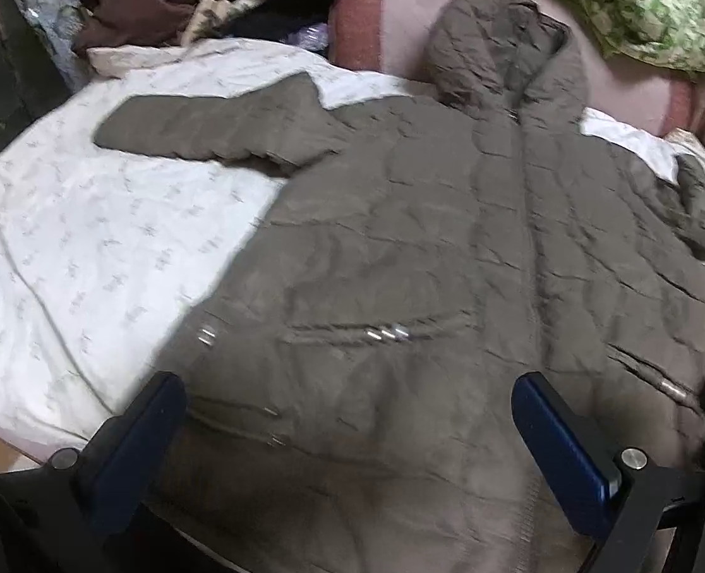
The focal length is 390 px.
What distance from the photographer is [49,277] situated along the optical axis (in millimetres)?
321

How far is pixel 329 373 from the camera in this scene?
25.5cm

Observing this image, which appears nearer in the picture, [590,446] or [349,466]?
[590,446]

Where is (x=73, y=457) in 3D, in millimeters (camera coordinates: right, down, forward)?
(-62, 40, 65)

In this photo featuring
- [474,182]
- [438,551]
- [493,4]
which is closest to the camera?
[438,551]

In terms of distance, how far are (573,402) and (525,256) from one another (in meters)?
0.144

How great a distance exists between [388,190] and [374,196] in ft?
0.058

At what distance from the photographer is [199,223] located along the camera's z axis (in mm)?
374

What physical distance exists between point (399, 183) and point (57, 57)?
1.046 m

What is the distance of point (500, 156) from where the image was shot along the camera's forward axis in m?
0.434

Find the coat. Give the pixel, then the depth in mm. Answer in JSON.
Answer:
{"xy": [415, 282], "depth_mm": 297}

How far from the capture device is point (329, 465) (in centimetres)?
21.6

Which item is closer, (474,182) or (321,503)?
(321,503)

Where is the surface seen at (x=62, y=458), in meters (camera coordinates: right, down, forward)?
(-0.065, 0.040, 0.063)

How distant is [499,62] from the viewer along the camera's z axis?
0.537 meters

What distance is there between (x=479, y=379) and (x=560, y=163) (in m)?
0.347

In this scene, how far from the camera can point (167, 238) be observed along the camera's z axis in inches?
14.11

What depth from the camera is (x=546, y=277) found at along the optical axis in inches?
12.20
